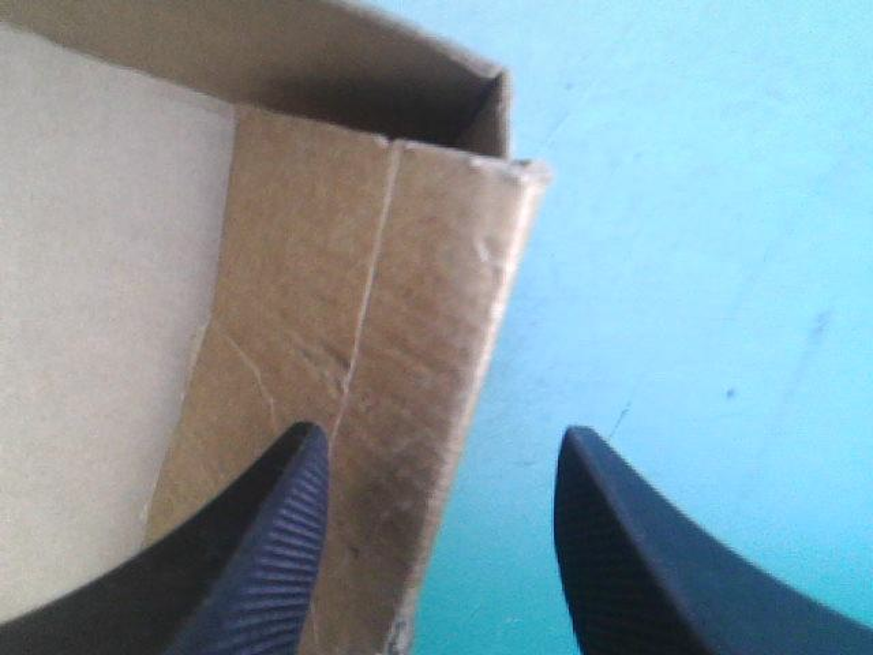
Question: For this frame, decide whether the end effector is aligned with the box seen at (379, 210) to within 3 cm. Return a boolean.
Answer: false

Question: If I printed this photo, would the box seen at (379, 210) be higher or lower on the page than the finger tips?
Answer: higher

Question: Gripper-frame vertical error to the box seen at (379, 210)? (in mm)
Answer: up by 43

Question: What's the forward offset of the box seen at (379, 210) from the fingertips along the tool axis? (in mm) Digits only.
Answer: 22

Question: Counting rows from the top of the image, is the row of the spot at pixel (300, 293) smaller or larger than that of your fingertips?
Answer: smaller

